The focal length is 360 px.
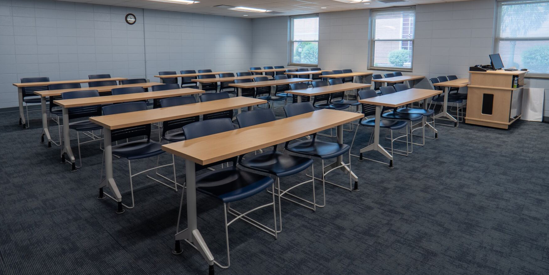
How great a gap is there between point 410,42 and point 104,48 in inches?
326

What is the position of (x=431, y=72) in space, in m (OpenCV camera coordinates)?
(4.03, -1.67, 9.37)

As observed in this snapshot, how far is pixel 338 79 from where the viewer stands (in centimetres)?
749

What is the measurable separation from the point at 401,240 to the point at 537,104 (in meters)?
6.61

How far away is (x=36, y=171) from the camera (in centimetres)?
440

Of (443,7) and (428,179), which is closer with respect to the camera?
(428,179)

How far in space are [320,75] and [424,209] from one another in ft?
22.0

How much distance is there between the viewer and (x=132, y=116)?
3.77m

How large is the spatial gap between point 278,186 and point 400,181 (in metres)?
1.80

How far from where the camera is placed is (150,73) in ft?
36.0

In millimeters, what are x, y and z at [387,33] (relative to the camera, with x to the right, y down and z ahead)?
(3184, -2930, 10265)

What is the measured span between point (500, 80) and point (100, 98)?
6651 millimetres

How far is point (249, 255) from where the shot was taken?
268 centimetres

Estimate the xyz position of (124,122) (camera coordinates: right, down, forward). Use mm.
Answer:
(-1406, -137, 3413)

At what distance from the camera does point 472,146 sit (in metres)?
5.59

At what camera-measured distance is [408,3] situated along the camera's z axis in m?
8.98

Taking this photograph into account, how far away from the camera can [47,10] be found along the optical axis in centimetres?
882

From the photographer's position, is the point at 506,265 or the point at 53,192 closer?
the point at 506,265

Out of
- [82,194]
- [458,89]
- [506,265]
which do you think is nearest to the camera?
[506,265]

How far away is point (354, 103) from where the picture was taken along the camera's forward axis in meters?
6.79

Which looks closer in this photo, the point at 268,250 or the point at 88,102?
the point at 268,250

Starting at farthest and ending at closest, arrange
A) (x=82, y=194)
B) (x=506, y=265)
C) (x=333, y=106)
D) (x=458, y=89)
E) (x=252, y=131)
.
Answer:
(x=458, y=89) → (x=333, y=106) → (x=82, y=194) → (x=252, y=131) → (x=506, y=265)

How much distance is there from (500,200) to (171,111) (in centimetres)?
353
